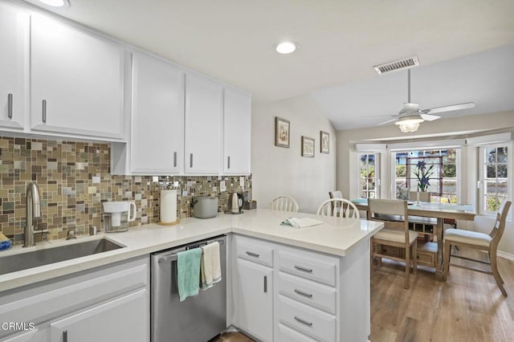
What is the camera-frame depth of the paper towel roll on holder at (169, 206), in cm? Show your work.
Opposite edges: (168, 189), (168, 224)
True size across the view ≈ 29.7 cm
Apparent size = 224 - 189 = 35 px
Focal length ≈ 240 px
Depth = focal length * true size / apparent size = 240 * 29.7 / 35 = 203.7 cm
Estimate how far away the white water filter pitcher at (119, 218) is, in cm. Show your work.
Opposite edges: (102, 215), (136, 215)
True size across the view ≈ 24.7 cm
Apparent size = 136 - 102 = 34 px
Depth = focal length * true size / apparent size = 240 * 24.7 / 34 = 174.4 cm
